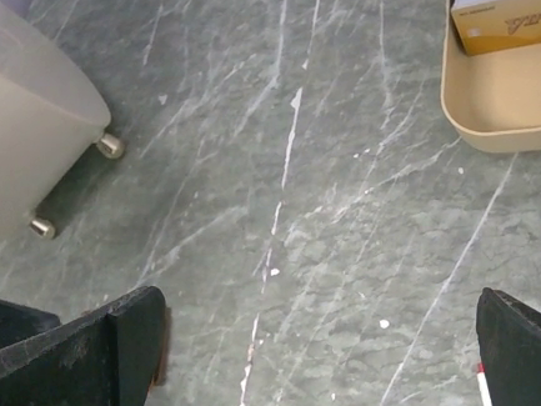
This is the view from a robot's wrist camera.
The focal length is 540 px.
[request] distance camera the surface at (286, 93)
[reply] It's about 52.8 centimetres away.
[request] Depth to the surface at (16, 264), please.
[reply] Depth: 67.9 centimetres.
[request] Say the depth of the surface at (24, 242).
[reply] Depth: 68.3 centimetres.
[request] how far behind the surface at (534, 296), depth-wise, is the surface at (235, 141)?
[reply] Around 19.7 centimetres deeper.
